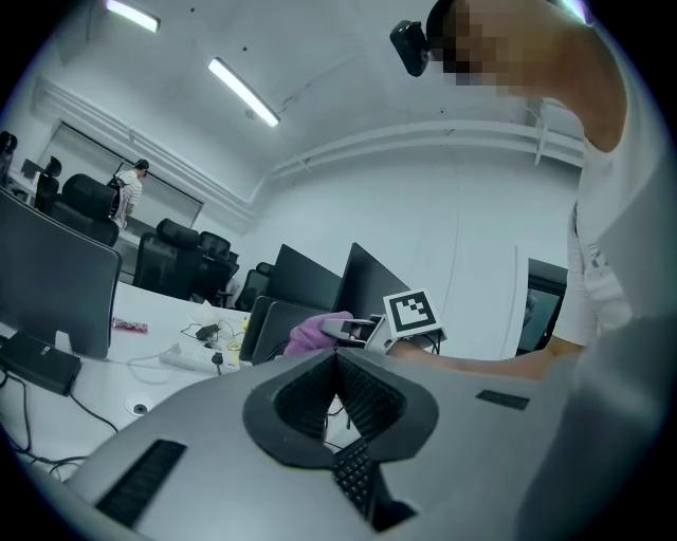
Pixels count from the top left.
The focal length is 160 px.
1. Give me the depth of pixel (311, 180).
roughly 8.8 feet
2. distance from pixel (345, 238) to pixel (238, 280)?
roughly 7.9 feet
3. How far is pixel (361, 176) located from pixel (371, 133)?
roughly 2.0 feet
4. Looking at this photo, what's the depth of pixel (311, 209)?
roughly 7.7 feet
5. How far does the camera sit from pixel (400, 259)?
roughly 4.6 feet
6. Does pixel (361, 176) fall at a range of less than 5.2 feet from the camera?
no
